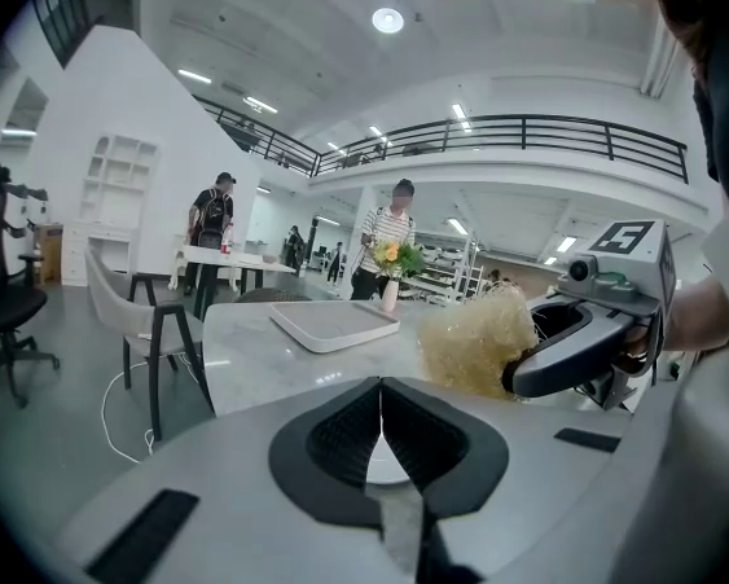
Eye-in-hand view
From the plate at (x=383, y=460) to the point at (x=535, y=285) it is 5.99 m.
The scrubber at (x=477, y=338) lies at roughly 0.10 m from the camera.
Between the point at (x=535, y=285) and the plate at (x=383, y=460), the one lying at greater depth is the point at (x=535, y=285).
